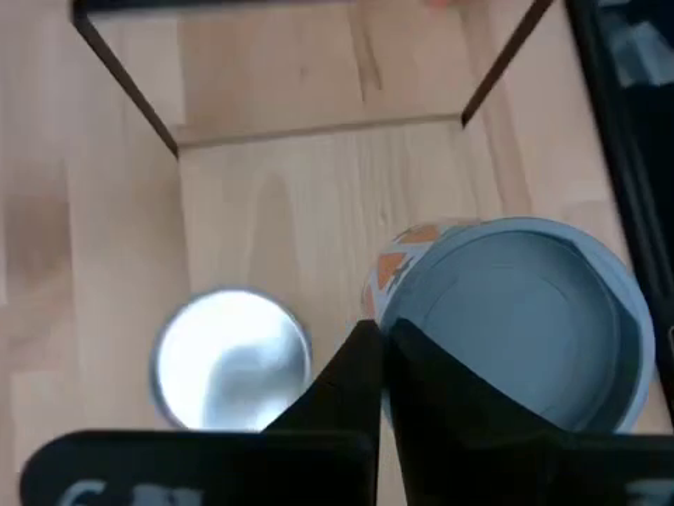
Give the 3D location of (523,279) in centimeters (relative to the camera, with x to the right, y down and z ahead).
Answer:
(4.9, 0.7, 12.0)

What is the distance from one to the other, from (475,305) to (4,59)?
0.425 meters

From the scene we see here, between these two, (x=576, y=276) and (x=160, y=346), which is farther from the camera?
(x=160, y=346)

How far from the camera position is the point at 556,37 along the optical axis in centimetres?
39.1

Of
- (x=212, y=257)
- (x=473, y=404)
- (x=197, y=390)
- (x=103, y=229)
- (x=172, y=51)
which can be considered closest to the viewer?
(x=473, y=404)

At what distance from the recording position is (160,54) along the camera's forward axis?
0.371m

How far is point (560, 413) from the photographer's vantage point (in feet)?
0.395

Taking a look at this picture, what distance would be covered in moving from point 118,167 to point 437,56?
274mm

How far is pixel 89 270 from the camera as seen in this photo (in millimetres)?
337

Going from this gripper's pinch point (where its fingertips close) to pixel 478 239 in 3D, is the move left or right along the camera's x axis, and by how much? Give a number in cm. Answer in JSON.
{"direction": "right", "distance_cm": 2.6}

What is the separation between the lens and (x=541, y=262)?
11.9 cm

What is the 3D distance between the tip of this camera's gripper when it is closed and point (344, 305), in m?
0.185

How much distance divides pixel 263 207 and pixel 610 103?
0.994ft

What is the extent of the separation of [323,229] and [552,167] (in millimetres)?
204

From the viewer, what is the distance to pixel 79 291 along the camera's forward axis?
0.334 m

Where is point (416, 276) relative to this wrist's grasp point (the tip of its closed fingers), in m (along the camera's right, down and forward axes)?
(0.009, -0.014, 0.004)

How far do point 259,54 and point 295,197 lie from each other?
0.487 ft

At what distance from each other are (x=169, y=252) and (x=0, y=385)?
0.149m

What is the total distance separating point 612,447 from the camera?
0.113 feet

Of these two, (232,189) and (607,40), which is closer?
(232,189)

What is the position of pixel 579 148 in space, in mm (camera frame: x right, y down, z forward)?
(200, -86, 373)

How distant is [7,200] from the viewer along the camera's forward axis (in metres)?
0.344

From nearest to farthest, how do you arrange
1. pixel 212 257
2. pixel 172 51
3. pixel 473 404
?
pixel 473 404 < pixel 212 257 < pixel 172 51

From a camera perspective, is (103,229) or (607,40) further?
(607,40)

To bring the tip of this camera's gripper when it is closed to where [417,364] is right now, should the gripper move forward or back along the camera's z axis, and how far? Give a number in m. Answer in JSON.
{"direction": "back", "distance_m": 0.030}

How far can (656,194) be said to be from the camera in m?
0.367

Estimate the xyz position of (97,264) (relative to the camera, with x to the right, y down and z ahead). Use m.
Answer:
(-0.179, 0.009, 0.338)
